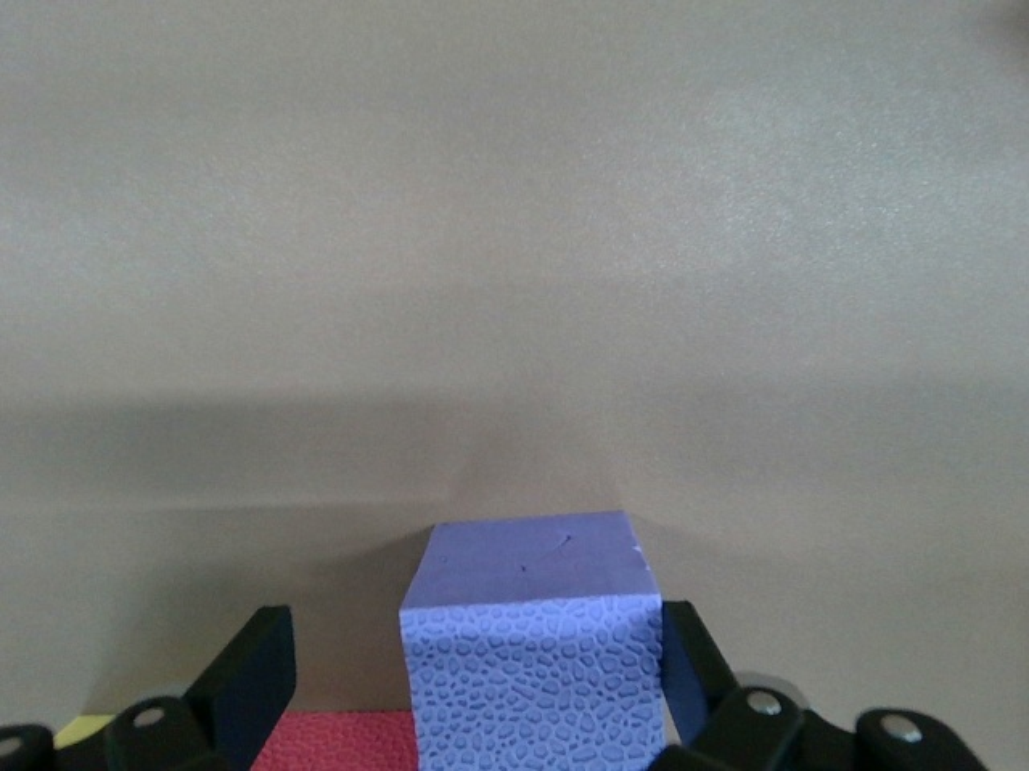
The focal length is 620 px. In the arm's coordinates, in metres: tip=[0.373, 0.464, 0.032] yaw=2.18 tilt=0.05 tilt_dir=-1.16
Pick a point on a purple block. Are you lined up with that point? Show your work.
Purple block: pixel (531, 635)
Going straight down, the gripper lands at: (477, 614)
Offset right in the picture: about 0.014 m
Offset up in the picture: about 0.008 m (as if seen from straight overhead; perspective puts the point's pixel below the landing spot)
Picture right, in the arm's axes = (cos(yaw), sin(yaw)) = (cos(2.18), sin(2.18)) = (-0.572, 0.820)
Picture up, in the arm's axes = (-sin(yaw), cos(yaw)) = (-0.820, -0.572)
Move = offset right * picture right + offset up * picture up = 0.014 * (-0.572, 0.820) + 0.008 * (-0.820, -0.572) = (-0.015, 0.007) m
Target = tip + move = (0.373, 0.464) + (-0.015, 0.007) = (0.358, 0.471) m
Distance to move = sqrt((-0.015)^2 + 0.007^2) = 0.017 m
Lined up (within 0.02 m)? 0.017 < 0.02, so yes
